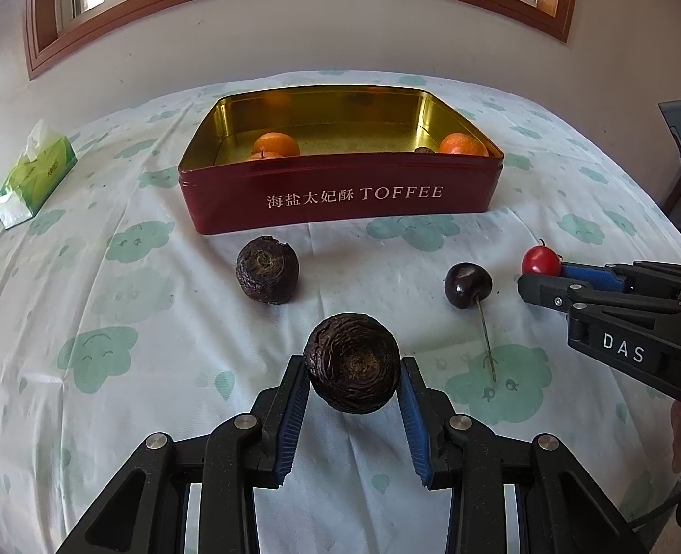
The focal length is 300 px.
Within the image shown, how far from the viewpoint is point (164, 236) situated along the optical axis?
0.647ft

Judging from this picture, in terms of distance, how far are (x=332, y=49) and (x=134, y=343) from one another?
27.85 inches

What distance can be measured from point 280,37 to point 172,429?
737mm

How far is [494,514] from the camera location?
4.1 cm

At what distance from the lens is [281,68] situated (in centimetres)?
57.5

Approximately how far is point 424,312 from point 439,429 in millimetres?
94

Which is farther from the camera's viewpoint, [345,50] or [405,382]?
[345,50]

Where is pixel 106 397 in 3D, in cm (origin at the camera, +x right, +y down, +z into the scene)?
(-13.0, 6.4, 12.0)

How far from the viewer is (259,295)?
0.154 meters

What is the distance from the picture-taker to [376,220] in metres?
0.212

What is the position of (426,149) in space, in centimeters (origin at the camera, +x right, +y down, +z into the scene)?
(6.8, -10.3, 22.1)

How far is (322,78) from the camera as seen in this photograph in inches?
18.62

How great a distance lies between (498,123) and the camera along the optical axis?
388 mm

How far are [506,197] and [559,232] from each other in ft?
0.195

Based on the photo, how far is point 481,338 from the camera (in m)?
0.152

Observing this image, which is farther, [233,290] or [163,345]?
[233,290]

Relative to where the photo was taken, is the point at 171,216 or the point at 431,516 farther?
the point at 171,216
